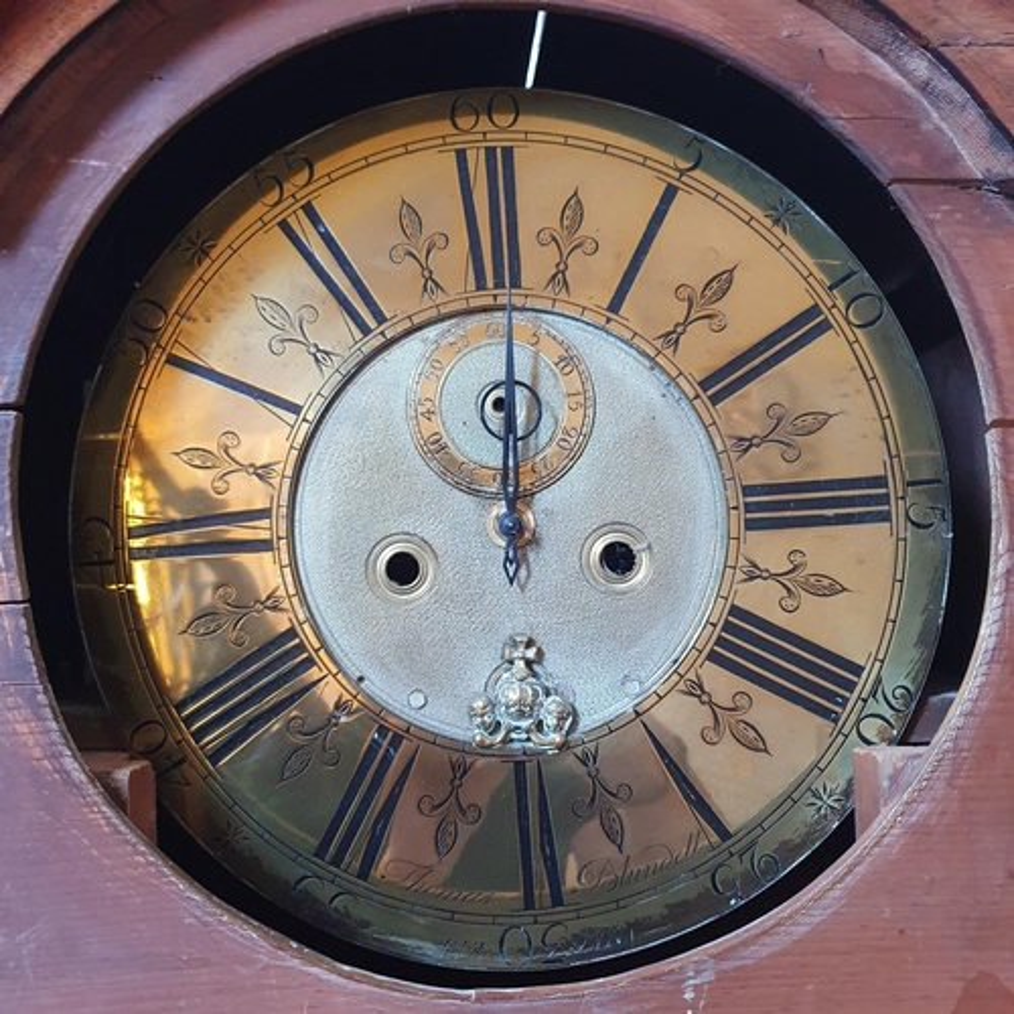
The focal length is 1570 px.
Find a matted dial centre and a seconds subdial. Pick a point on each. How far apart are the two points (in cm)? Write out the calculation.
Matted dial centre: pixel (461, 560), depth ≈ 54.6 cm
Seconds subdial: pixel (481, 406), depth ≈ 54.4 cm
Offset across the image ≈ 5.4 cm
Depth offset = 54.6 - 54.4 = 0.2 cm
Total distance = √(offset across the image² + depth offset²) = √(5.4² + 0.2²) = 5.4 cm
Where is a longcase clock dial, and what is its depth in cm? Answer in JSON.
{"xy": [508, 530], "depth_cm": 54.0}
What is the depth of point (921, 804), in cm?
49.1
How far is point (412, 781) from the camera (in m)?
0.541
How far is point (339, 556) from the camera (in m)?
0.544
